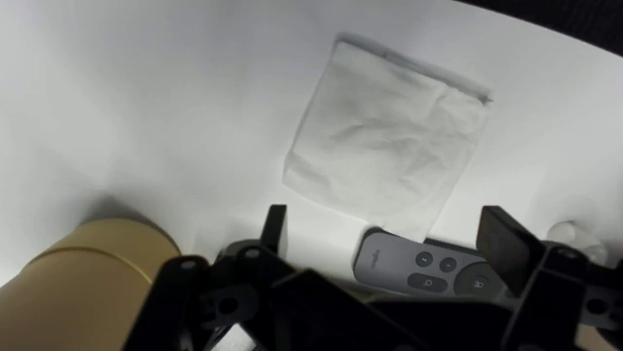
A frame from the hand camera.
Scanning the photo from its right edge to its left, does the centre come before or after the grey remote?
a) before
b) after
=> b)
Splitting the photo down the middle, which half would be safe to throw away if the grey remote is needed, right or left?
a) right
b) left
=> b)
